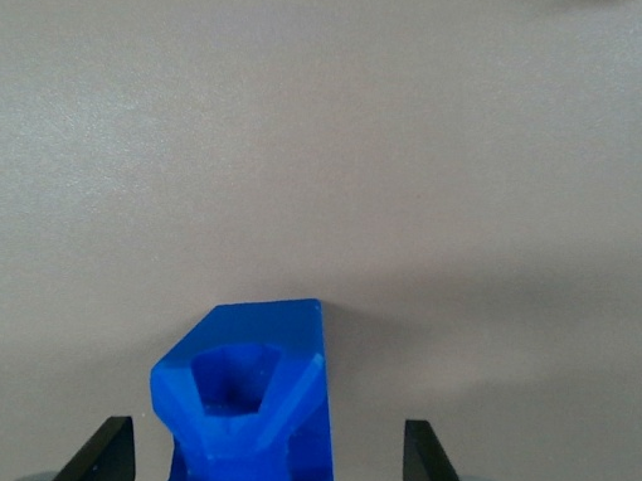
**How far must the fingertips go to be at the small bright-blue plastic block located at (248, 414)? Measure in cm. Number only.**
3.9

